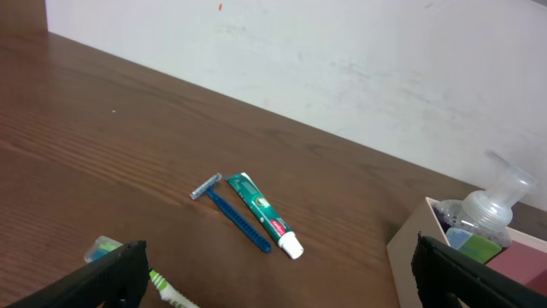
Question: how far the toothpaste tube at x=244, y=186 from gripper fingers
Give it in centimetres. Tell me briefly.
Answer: About 26.8 cm.

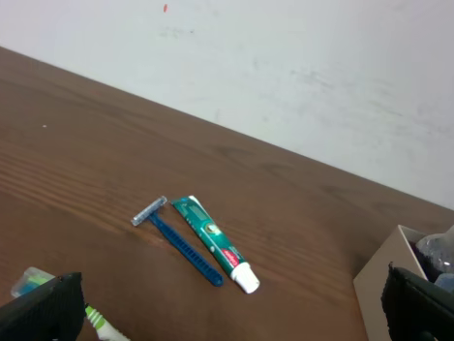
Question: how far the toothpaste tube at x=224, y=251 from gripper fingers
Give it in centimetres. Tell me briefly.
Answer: About 22.8 cm.

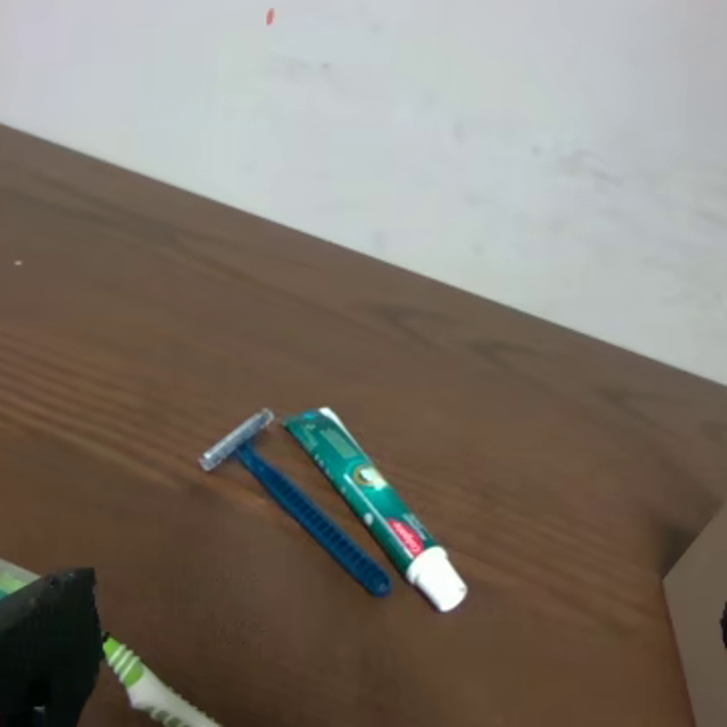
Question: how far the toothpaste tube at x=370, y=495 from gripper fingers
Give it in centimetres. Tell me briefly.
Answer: About 23.9 cm.

